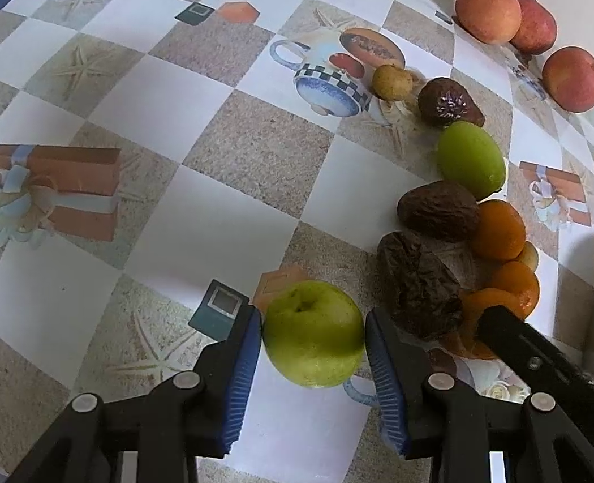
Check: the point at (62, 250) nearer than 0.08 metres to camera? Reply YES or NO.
NO.
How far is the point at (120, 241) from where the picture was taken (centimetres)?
14.7 centimetres.
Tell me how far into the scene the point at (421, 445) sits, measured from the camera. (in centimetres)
6.3 centimetres.
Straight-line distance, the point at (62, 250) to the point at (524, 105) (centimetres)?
36.4 centimetres.
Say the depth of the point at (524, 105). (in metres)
0.252 metres.
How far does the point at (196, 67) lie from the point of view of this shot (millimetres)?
187 millimetres.
